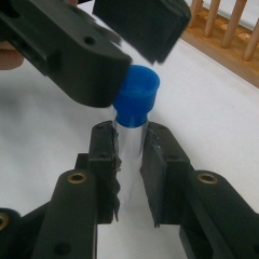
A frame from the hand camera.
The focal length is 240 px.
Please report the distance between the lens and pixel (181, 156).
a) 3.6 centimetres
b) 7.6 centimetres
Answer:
b) 7.6 centimetres
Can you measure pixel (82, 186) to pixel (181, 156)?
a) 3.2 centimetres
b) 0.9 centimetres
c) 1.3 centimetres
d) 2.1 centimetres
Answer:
a) 3.2 centimetres
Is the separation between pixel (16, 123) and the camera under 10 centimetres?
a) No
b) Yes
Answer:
a) No
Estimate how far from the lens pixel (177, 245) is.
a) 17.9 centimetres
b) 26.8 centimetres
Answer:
a) 17.9 centimetres
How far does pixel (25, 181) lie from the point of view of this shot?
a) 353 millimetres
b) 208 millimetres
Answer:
b) 208 millimetres
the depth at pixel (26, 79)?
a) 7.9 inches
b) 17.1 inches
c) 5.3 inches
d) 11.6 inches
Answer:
d) 11.6 inches
